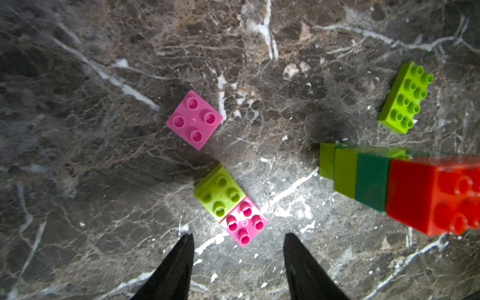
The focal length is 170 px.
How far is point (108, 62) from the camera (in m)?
0.131
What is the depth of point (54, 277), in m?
0.138
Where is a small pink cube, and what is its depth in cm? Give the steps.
Position in the image: (194, 121)
Edges: (181, 137), (208, 103)
Size in the image = sqrt((208 - 181)^2 + (137 - 103)^2) = 43 px
Real size ≈ 3.1 cm
Distance from the camera = focal length * real size / size in the image = 170 * 3.1 / 43 = 12.3 cm
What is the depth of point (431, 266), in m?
0.222
